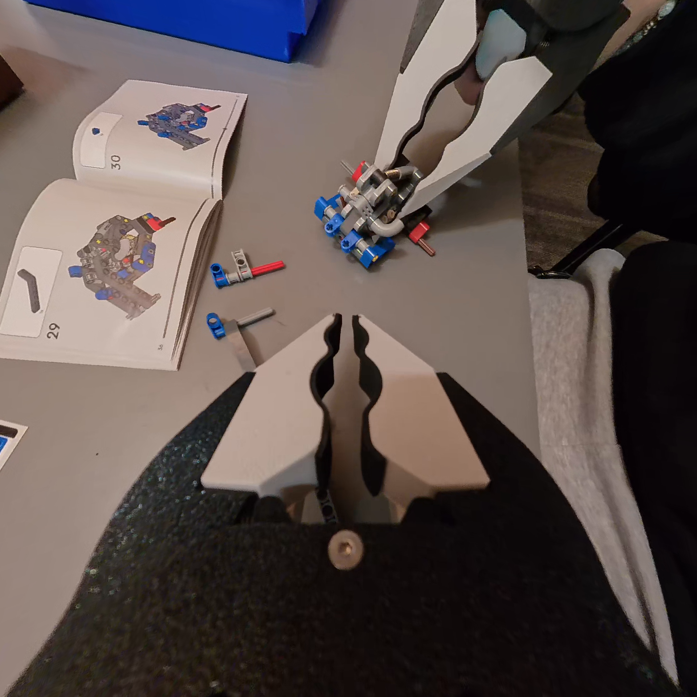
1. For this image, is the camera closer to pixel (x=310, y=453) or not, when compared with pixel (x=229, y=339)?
Yes.
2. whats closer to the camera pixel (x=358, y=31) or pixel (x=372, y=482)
Pixel (x=372, y=482).
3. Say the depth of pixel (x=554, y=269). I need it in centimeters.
73.3 centimetres.
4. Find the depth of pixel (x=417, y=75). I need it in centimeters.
16.4 centimetres.
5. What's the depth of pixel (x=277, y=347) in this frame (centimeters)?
18.9 centimetres.
